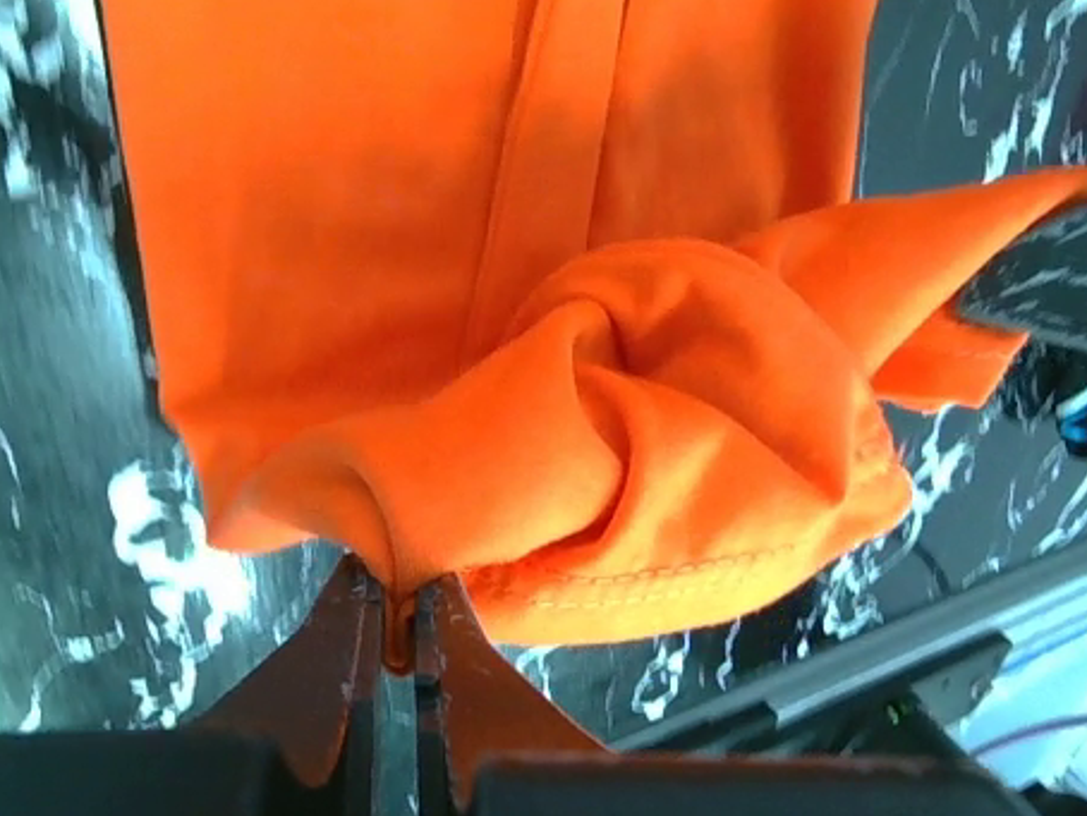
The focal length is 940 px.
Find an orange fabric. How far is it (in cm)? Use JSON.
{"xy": [597, 209], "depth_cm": 22.9}
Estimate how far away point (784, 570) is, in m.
0.171
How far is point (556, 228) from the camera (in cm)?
22.5
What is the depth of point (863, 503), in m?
0.173
